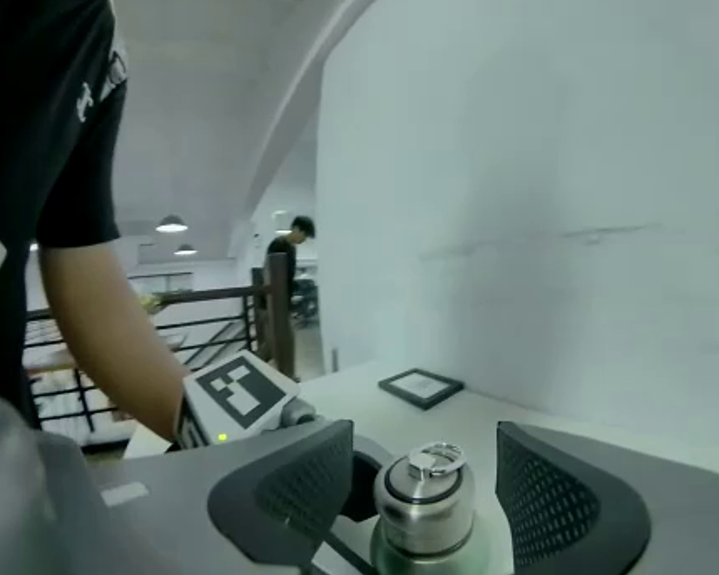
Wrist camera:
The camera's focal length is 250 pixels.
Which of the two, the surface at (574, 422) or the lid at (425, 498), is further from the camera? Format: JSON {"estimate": "surface at (574, 422)"}
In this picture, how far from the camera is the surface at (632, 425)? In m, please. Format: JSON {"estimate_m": 0.187}
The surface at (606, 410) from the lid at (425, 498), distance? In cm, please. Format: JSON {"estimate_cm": 33.7}
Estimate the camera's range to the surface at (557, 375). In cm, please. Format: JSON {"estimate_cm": 29.3}
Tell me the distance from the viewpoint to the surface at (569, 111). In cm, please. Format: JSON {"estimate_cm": 25.3}
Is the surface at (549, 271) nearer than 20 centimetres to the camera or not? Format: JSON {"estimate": false}
